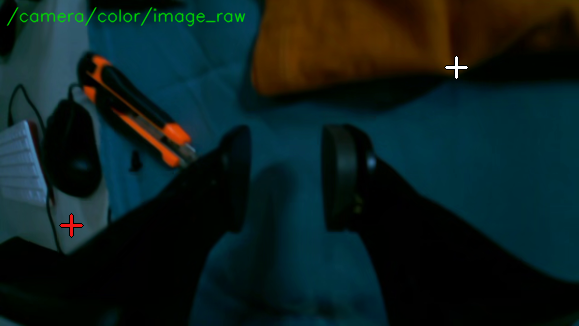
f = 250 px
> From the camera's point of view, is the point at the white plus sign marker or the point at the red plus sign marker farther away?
The point at the red plus sign marker.
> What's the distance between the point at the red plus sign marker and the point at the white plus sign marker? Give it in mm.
444 mm.
